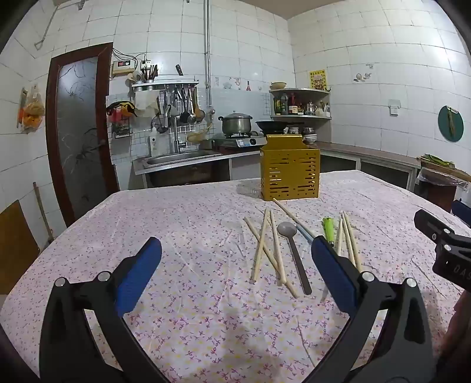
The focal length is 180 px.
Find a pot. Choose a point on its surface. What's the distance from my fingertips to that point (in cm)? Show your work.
Where the fingertips would meet: pixel (234, 235), depth ≈ 13.1 cm
Pot: pixel (236, 123), depth ≈ 139.2 cm
Ahead = object depth - fingertip depth = 139.2 - 13.1 = 126.1 cm
Right of the fingertips ≈ 0.8 cm
Down from the fingertips ≈ -55.2 cm
Distance = √(ahead² + right² + down²) = √(126.1² + 0.8² + (-55.2)²) = 137.7 cm
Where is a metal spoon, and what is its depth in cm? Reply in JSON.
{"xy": [287, 229], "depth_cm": 31.1}
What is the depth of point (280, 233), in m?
0.309
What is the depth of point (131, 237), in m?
0.311
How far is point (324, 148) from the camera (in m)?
1.513
